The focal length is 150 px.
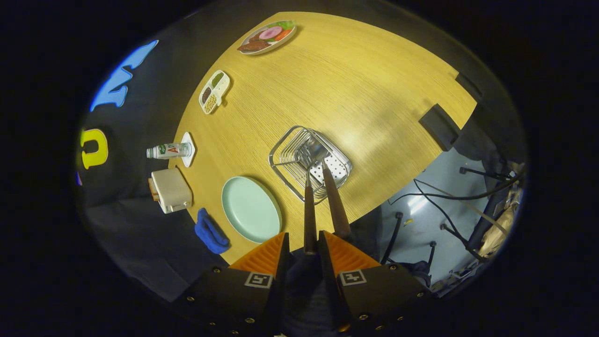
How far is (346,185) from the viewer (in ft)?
0.83

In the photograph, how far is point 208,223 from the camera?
1.482ft

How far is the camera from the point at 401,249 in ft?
2.73

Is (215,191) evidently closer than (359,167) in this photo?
No

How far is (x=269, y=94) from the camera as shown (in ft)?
0.97

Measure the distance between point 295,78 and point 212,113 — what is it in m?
0.32

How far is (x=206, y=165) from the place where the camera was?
446 millimetres

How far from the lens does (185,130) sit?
0.52 m

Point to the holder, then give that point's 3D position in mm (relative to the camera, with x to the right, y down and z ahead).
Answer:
(310, 161), at (12, -26, 265)

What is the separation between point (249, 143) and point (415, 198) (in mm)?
992

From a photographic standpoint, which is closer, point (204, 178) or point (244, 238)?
point (244, 238)

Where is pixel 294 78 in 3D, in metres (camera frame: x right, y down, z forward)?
(-0.019, -0.232, 0.262)

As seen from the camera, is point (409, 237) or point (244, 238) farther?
point (409, 237)

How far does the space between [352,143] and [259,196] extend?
0.765ft

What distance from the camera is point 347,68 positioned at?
0.690ft

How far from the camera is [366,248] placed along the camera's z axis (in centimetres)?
41.0

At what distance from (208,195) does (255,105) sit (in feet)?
1.26

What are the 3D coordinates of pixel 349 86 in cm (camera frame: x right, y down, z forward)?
(8.1, -17.7, 21.8)
